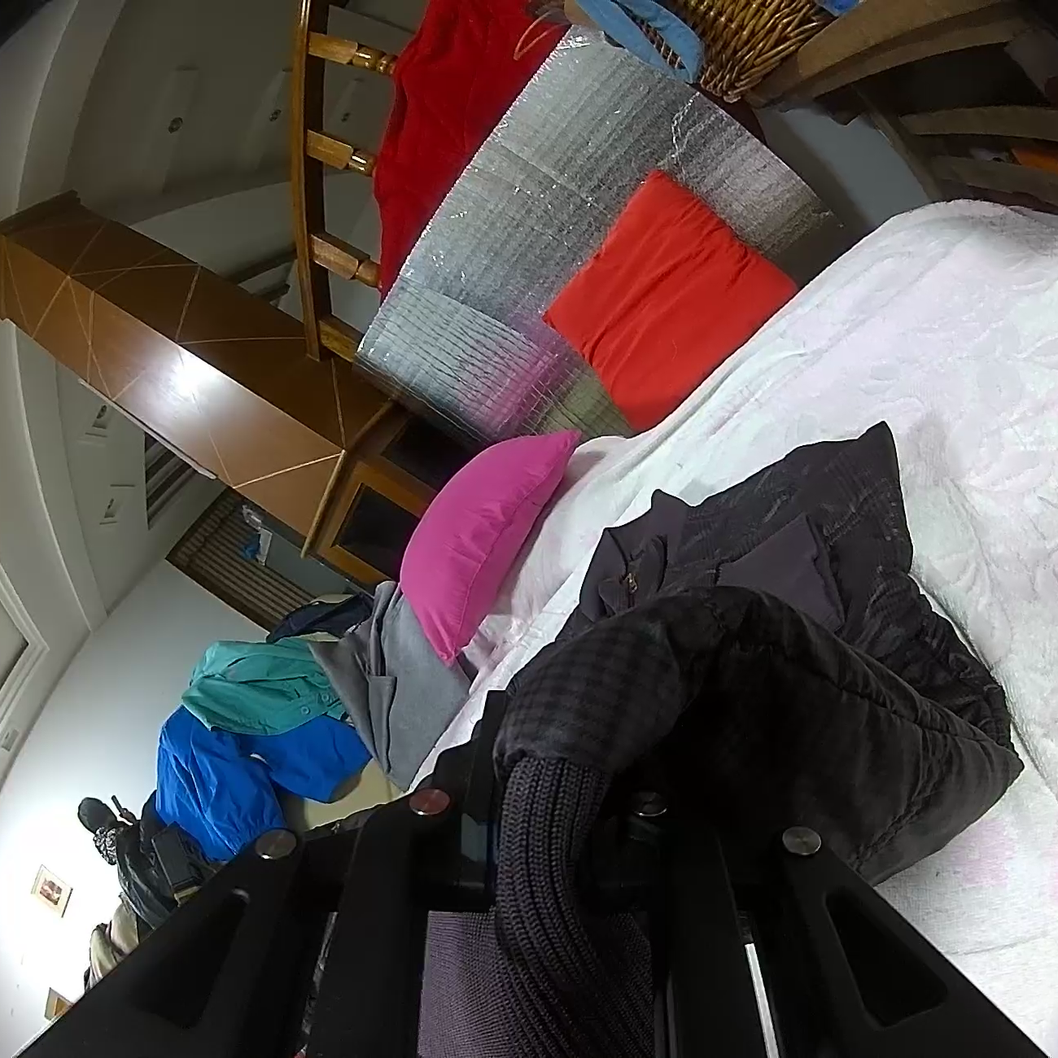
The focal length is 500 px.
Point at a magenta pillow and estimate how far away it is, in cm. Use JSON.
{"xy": [461, 553], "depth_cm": 71.7}
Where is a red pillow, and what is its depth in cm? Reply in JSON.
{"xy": [673, 291], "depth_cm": 69.0}
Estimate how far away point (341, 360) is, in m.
1.14
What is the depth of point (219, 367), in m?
0.94
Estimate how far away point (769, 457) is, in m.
0.42
